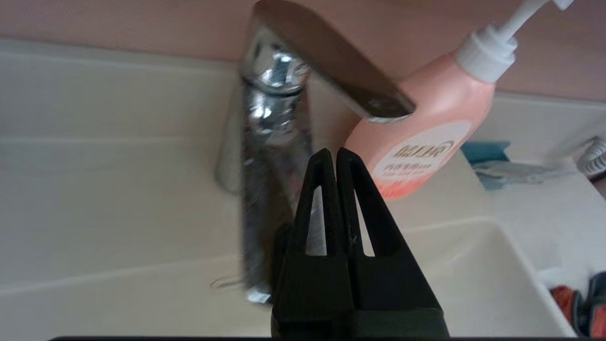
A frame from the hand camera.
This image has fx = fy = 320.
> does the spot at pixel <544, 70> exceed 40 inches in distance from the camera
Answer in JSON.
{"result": false}
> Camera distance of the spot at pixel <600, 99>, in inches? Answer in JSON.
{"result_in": 17.7}
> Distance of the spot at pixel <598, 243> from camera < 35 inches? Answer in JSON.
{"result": true}
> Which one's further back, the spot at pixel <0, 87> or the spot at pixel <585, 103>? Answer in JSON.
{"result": "spot at pixel <585, 103>"}
